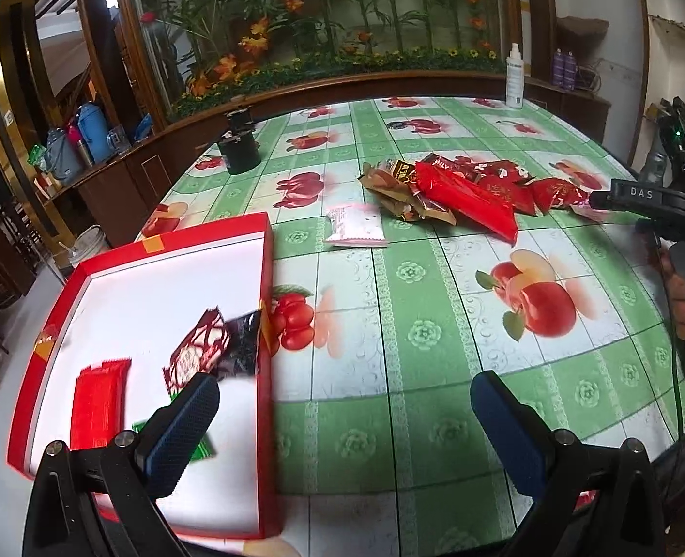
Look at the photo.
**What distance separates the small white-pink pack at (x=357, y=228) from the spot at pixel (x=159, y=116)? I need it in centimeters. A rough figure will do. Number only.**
146

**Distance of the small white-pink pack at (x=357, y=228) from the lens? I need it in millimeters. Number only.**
255

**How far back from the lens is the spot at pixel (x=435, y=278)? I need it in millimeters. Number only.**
223

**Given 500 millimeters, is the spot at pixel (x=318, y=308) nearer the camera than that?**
yes

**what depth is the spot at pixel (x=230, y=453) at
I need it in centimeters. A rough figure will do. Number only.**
14

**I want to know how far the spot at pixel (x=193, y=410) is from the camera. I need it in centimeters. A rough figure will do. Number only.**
9

